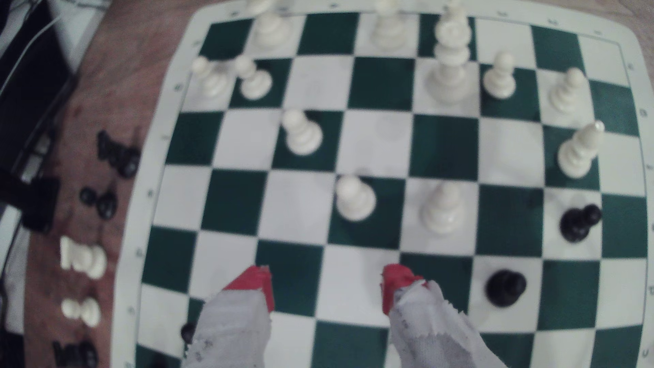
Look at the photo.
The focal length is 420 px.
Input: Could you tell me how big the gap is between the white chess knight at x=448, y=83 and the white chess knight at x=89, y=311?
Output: 24.6 cm
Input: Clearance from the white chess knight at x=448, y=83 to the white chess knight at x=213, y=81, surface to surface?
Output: 12.4 cm
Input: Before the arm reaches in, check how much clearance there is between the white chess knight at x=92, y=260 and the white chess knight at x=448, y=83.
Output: 22.6 cm
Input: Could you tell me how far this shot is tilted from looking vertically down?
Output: 23°
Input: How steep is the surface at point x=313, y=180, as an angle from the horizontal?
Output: 0°
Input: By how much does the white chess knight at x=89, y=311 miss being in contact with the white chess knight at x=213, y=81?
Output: 15.7 cm
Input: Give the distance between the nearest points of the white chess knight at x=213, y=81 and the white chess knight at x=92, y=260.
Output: 12.5 cm
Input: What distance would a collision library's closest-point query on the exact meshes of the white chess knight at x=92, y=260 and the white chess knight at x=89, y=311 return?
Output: 1.4 cm
